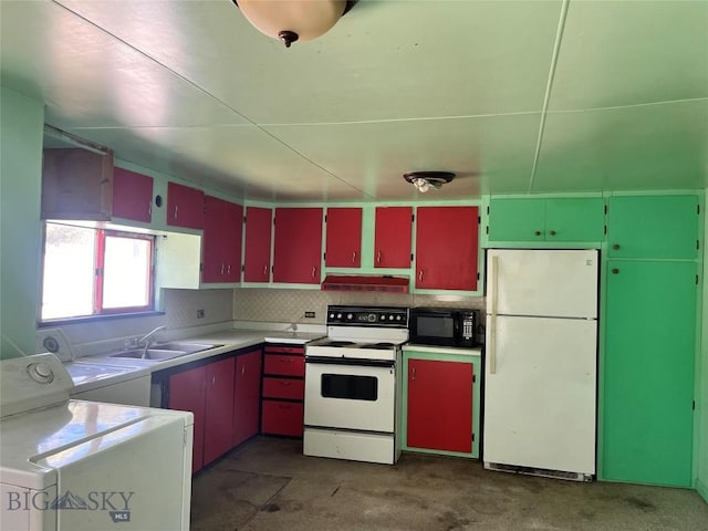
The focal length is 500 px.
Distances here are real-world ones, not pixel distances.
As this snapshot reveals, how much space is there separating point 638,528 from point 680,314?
1521mm

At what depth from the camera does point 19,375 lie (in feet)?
6.30

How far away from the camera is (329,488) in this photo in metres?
3.42

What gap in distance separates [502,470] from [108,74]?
11.9ft

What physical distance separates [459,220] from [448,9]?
3.17 metres

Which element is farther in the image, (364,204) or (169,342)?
(364,204)

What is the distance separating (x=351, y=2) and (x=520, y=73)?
2.25 ft

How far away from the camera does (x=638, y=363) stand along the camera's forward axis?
12.0ft

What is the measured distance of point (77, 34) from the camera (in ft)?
4.86

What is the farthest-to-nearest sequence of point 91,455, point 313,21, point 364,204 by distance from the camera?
point 364,204
point 91,455
point 313,21

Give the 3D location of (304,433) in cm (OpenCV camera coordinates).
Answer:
(-40, 136, 404)

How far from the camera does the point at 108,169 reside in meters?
2.64

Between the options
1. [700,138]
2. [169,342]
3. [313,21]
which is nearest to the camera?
[313,21]

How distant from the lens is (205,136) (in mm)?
2537

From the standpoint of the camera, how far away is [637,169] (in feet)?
9.95

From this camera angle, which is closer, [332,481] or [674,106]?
[674,106]

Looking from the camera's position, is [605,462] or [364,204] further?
[364,204]

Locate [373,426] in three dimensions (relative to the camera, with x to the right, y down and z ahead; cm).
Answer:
(15, 127, 392)

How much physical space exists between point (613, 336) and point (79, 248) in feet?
12.5

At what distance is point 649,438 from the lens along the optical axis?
3633 mm

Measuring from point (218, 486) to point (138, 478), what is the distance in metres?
1.93

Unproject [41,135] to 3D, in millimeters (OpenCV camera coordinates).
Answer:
(-1351, -562, 2150)

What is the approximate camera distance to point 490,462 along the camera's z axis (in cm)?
380
